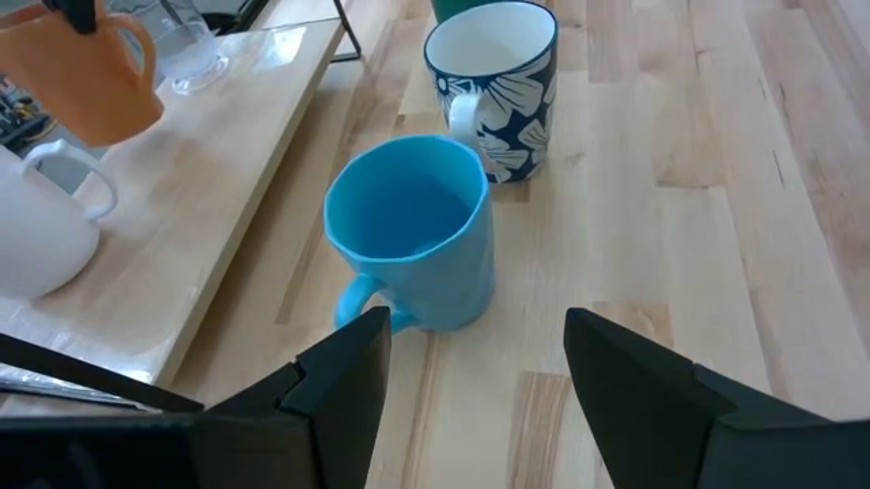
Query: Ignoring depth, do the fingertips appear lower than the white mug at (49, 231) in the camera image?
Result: yes
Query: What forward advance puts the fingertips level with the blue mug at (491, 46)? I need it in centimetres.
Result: about 24.1 cm
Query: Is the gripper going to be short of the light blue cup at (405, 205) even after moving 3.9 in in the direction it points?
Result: yes
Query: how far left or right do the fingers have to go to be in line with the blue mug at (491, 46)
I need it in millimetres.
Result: 26 mm right
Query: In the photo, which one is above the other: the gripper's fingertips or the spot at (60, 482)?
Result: the gripper's fingertips
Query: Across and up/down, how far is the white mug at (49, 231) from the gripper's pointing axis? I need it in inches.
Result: 10.9 in left, 1.4 in down
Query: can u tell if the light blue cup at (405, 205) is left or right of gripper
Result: left
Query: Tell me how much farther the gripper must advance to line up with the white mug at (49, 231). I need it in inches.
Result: about 7.3 in
